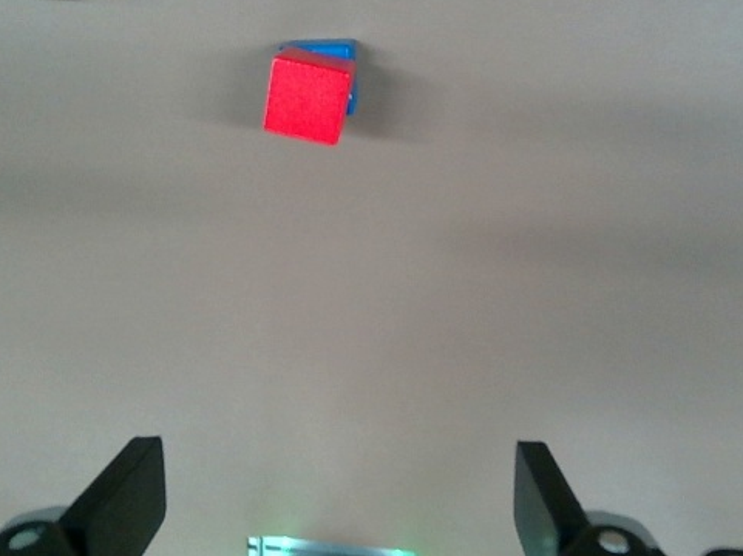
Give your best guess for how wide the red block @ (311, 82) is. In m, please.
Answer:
~0.050 meters
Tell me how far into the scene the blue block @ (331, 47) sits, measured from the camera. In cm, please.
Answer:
~41.8 centimeters
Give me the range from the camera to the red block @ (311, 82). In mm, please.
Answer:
~375 millimeters
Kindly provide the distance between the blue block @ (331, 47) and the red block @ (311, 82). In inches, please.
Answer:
~2.2 inches
